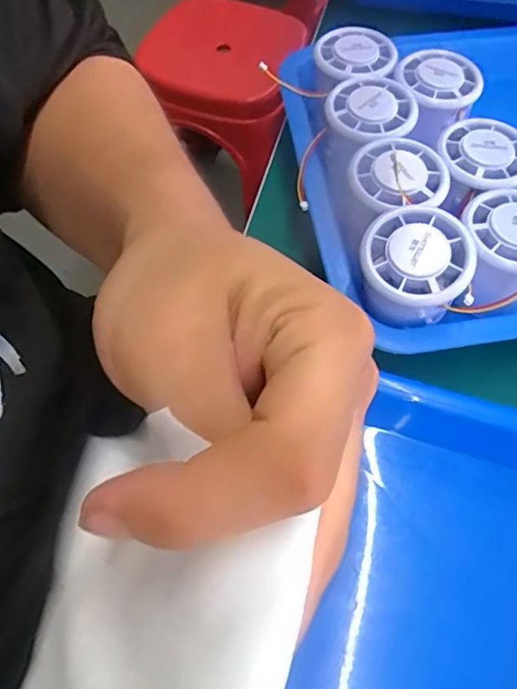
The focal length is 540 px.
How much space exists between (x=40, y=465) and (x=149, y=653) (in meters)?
0.21

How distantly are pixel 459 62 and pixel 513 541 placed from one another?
0.963 ft

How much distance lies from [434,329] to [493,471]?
0.08m

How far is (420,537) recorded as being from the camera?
268 mm

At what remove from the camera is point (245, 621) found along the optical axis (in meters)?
0.11

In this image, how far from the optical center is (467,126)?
1.025ft

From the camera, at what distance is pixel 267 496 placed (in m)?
0.11

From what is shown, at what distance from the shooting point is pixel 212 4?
91.6cm

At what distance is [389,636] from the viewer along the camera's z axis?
25.4 centimetres

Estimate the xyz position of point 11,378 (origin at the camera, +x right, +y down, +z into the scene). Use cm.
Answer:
(-13.5, 1.7, 31.0)

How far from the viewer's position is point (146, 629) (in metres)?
0.12

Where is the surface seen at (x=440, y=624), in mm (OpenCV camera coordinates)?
(83, 126, 257)

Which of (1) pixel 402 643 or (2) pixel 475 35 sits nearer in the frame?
(1) pixel 402 643

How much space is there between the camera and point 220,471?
110mm

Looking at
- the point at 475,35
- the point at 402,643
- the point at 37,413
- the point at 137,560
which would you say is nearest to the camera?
the point at 137,560

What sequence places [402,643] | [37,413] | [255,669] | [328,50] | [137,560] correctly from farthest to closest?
[328,50], [37,413], [402,643], [137,560], [255,669]

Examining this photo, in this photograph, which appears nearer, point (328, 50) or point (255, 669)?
point (255, 669)

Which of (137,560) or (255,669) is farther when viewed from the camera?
(137,560)

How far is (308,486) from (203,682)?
4.2 centimetres

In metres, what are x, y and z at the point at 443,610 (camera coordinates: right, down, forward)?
(0.085, 0.121, 0.260)

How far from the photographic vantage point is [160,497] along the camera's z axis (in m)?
0.11
